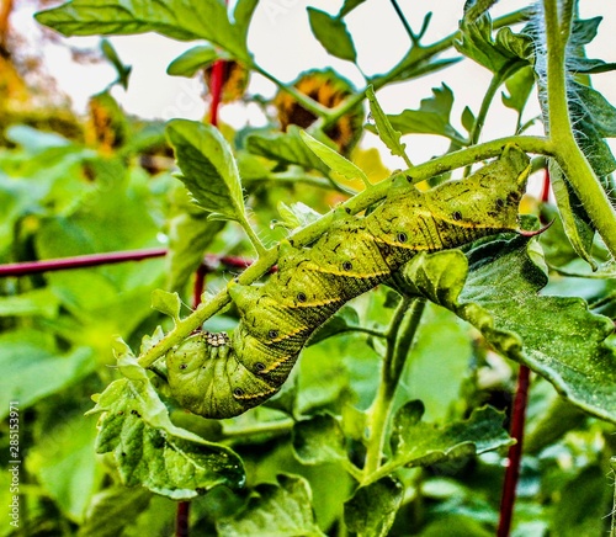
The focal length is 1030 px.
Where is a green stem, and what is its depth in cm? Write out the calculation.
Pixel: (328, 218)
Endpoints: (139, 359), (539, 137)
Apparent span = sqrt((539 - 139)**2 + (359 - 137)**2) = 457 px
Actual span ~ 7.6 cm
Distance = focal length * actual span / apparent span = 1030 * 7.6 / 457 = 17.1 cm
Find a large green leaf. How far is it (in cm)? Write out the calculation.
Pixel: (157, 441)
Endpoints: (102, 393), (211, 488)
Apparent span = sqrt((211 - 102)**2 + (488 - 393)**2) = 145 px
Actual span ~ 2.3 cm
Distance = focal length * actual span / apparent span = 1030 * 2.3 / 145 = 16.3 cm
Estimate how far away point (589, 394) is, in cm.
14.4
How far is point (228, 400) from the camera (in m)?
0.190
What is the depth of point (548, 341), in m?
0.152
